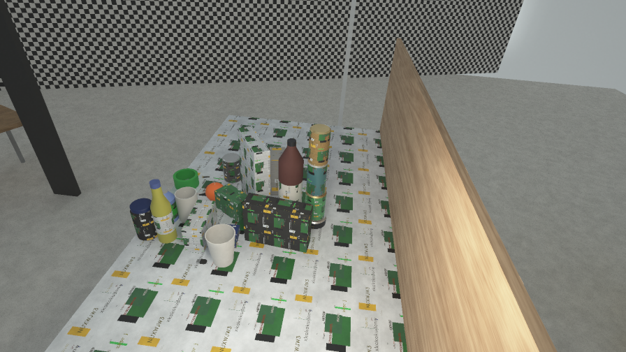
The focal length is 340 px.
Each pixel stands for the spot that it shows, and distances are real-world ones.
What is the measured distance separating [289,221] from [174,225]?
392 millimetres

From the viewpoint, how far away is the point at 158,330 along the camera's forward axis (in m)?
0.883

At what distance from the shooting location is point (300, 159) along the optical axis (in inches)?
45.46

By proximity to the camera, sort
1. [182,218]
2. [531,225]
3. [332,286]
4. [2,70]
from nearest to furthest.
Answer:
[332,286]
[182,218]
[2,70]
[531,225]

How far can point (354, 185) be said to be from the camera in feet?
4.859

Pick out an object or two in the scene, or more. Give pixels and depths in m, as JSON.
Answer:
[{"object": "box", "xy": [230, 201], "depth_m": 1.210}, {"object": "bottle", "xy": [290, 172], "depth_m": 1.154}, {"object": "jar", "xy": [143, 219], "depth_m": 1.082}]

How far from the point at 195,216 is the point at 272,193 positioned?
0.348 metres

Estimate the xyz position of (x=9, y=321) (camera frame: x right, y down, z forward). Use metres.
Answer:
(-1.378, 0.661, 1.540)

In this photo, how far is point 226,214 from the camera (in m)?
1.268

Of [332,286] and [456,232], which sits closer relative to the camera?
[456,232]

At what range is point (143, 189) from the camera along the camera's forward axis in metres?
2.398

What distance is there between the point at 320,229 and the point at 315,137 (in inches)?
14.74

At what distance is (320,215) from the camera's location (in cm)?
120.8

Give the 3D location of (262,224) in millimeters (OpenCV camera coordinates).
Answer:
(-165, 159, 1108)

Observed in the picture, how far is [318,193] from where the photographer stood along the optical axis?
1.149m

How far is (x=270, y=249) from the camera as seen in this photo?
1139mm

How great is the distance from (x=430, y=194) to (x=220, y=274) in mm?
661

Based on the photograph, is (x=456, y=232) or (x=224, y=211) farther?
(x=224, y=211)
